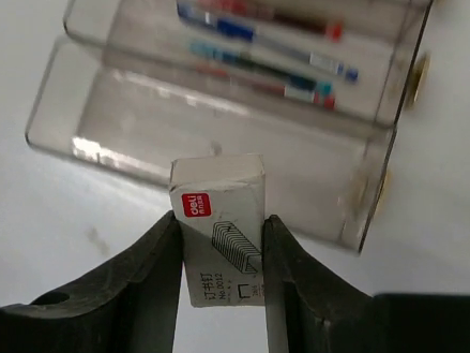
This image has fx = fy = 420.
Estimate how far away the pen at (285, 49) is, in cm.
32.3
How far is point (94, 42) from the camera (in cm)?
30.7
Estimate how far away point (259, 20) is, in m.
0.33
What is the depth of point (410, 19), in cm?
28.6
